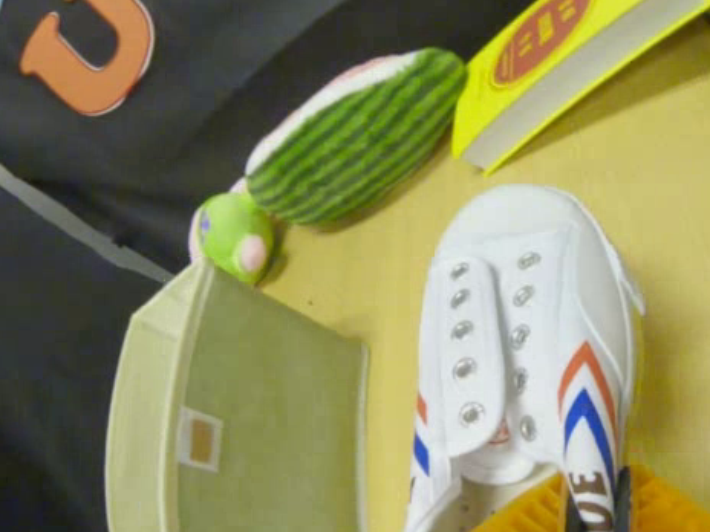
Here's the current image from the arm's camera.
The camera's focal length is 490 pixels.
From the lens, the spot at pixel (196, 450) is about 293 mm away.
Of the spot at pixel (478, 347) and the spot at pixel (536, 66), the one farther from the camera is the spot at pixel (536, 66).
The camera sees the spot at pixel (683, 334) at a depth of 219 mm.
